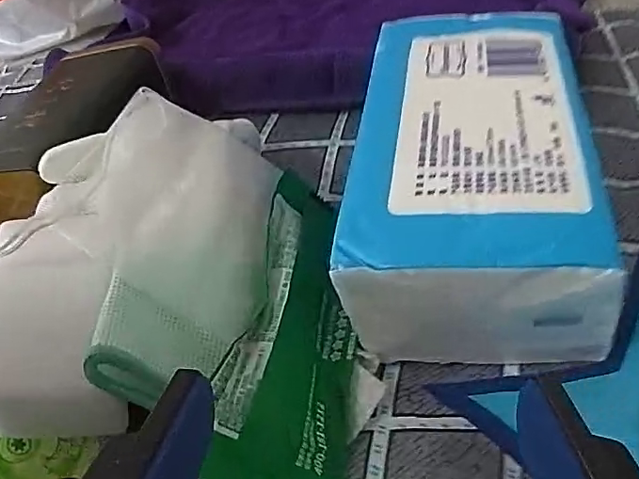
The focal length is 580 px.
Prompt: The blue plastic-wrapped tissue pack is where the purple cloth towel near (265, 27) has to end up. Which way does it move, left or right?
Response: right

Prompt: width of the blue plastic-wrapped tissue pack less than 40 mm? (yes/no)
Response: No

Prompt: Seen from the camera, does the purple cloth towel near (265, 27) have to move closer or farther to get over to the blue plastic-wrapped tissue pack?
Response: closer

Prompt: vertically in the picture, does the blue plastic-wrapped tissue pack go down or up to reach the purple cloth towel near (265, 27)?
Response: up

